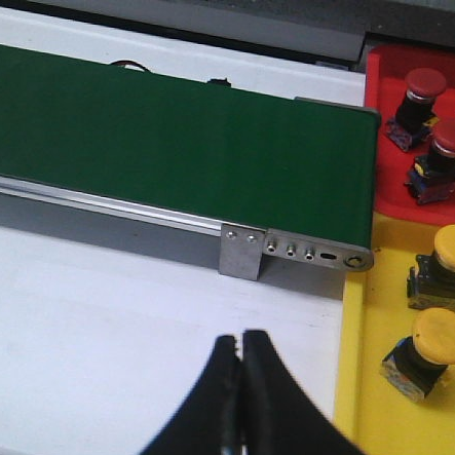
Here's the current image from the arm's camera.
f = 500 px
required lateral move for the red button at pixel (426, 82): right
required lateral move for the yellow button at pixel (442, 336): right
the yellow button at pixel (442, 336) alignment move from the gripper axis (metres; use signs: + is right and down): (0.125, 0.102)
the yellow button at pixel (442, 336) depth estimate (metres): 0.321
